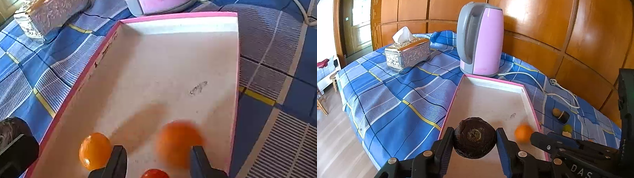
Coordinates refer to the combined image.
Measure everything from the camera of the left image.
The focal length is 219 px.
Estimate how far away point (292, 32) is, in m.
0.24
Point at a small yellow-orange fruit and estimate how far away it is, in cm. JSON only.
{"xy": [95, 151], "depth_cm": 19.0}
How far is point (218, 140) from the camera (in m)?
0.19
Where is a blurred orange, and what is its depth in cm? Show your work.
Location: (178, 144)
Edge pixels: (165, 163), (191, 122)
Size in pixels = sqrt((191 - 165)^2 + (163 - 122)^2) = 49 px
Physical size ≈ 4.1 cm
Distance from the camera = focal length * physical size / size in pixels = 219 * 4.1 / 49 = 18.3 cm
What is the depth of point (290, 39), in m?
0.24
